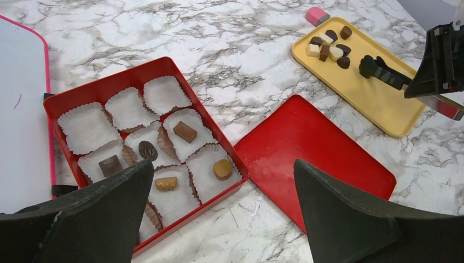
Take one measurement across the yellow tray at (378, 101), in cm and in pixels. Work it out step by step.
Physical size ≈ 31.0 cm
Edge pixels: (312, 31), (418, 116)
Size in the image = √((418 - 312)² + (116 - 31)²) = 136 px
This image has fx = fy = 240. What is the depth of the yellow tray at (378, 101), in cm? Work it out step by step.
Depth = focal length × physical size / size in the image = 240 × 31.0 / 136 = 54.7 cm
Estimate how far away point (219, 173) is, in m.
0.365
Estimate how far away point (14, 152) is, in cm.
29.7
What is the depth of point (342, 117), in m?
0.483
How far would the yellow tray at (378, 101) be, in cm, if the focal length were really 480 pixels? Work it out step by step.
Depth = focal length × physical size / size in the image = 480 × 31.0 / 136 = 109.4 cm
